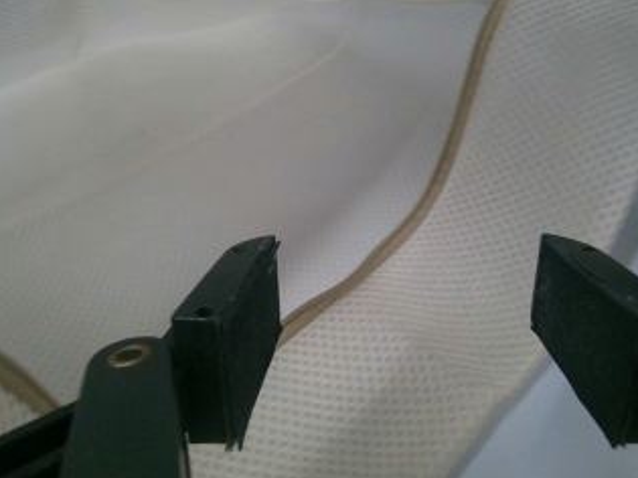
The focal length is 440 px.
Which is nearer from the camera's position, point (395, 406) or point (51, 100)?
point (395, 406)

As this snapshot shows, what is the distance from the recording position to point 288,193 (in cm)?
23.5

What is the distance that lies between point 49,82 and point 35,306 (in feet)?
0.762

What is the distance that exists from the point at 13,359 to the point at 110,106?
198mm

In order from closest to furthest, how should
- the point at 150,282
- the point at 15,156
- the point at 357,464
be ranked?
1. the point at 357,464
2. the point at 150,282
3. the point at 15,156

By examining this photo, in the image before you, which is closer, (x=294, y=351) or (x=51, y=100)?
(x=294, y=351)

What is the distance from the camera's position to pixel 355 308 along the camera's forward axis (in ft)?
0.592

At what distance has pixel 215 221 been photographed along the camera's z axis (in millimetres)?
226

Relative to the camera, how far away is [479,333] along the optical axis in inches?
6.54

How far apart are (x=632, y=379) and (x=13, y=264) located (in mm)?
251

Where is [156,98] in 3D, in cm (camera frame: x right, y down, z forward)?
(-11.4, -10.0, 32.4)

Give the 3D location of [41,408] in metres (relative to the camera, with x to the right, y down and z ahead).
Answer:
(-0.100, 0.062, 0.169)

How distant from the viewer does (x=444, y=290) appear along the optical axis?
0.596 ft

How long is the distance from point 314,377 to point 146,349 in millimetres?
101

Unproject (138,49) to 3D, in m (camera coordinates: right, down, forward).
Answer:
(-0.151, -0.160, 0.386)

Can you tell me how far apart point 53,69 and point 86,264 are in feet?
0.785

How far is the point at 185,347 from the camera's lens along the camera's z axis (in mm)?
72

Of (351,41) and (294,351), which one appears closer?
(294,351)

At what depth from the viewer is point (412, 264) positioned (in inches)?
7.60

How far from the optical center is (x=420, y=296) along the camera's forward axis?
0.598ft

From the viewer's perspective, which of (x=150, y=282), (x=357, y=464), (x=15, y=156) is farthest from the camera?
(x=15, y=156)

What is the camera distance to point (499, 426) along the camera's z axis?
14.1cm

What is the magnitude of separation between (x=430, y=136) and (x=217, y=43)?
0.223 metres
